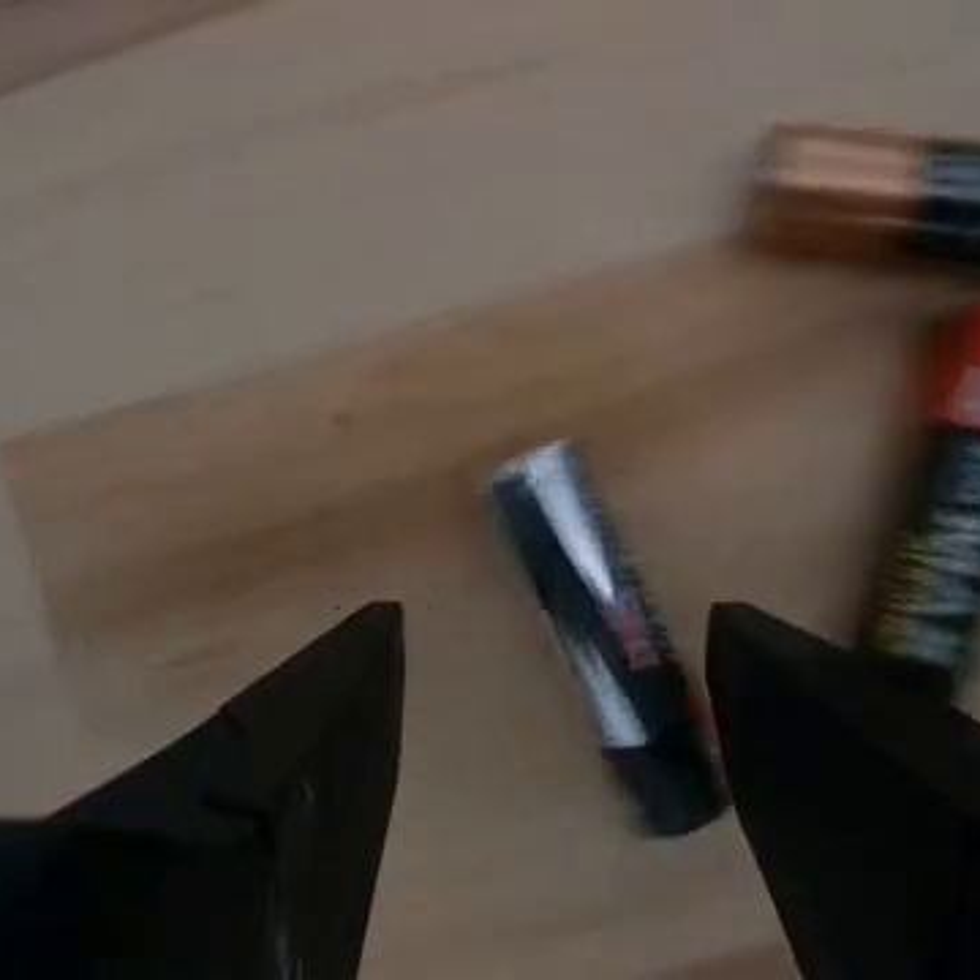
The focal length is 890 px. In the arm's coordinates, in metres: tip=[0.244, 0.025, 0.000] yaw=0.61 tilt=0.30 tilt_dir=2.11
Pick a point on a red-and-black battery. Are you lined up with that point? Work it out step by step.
Red-and-black battery: pixel (975, 485)
Spot straight below the gripper: (555, 646)
Error right in the picture ≈ 0.050 m
Error up in the picture ≈ 0.020 m
Picture right, in the arm's axes = (cos(yaw), sin(yaw)) = (cos(0.61), sin(0.61)) = (0.820, 0.573)
Picture up, in the arm's axes = (-sin(yaw), cos(yaw)) = (-0.573, 0.820)
Move = error right · picture right + error up · picture up = 0.050 · (0.820, 0.573) + 0.020 · (-0.573, 0.820) = (0.030, 0.045) m
Target = tip + move = (0.244, 0.025) + (0.030, 0.045) = (0.274, 0.070) m
Distance to move = √(0.030² + 0.045²) = 0.054 m
Lined up (within 0.02 m)? 0.054 ≥ 0.02, so no
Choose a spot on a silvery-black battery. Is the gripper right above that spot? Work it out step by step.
Silvery-black battery: pixel (605, 632)
Spot straight below the gripper: (555, 646)
Error right in the picture ≈ 0.006 m
Error up in the picture ≈ 0.002 m
Picture right, in the arm's axes = (cos(yaw), sin(yaw)) = (cos(0.61), sin(0.61)) = (0.820, 0.573)
Picture up, in the arm's axes = (-sin(yaw), cos(yaw)) = (-0.573, 0.820)
Move = error right · picture right + error up · picture up = 0.006 · (0.820, 0.573) + 0.002 · (-0.573, 0.820) = (0.004, 0.005) m
Target = tip + move = (0.244, 0.025) + (0.004, 0.005) = (0.248, 0.030) m
Distance to move = √(0.004² + 0.005²) = 0.006 m
Lined up (within 0.02 m)? 0.006 < 0.02, so yes
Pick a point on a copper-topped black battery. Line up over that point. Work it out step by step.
Copper-topped black battery: pixel (975, 202)
Spot straight below the gripper: (555, 646)
Error right in the picture ≈ 0.047 m
Error up in the picture ≈ 0.053 m
Picture right, in the arm's axes = (cos(yaw), sin(yaw)) = (cos(0.61), sin(0.61)) = (0.820, 0.573)
Picture up, in the arm's axes = (-sin(yaw), cos(yaw)) = (-0.573, 0.820)
Move = error right · picture right + error up · picture up = 0.047 · (0.820, 0.573) + 0.053 · (-0.573, 0.820) = (0.008, 0.070) m
Target = tip + move = (0.244, 0.025) + (0.008, 0.070) = (0.252, 0.095) m
Distance to move = √(0.008² + 0.070²) = 0.070 m
Already lined up (within 0.02 m)? 0.070 ≥ 0.02, so no
